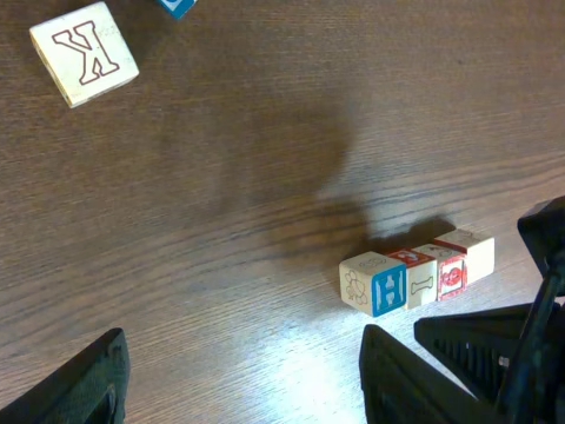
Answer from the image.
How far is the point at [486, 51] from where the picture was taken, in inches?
12.5 inches, roughly.

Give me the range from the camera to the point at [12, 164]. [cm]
I'd estimate 16.2 centimetres.

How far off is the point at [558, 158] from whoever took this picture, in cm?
Approximately 39.3 centimetres.

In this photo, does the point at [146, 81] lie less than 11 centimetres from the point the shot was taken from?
no

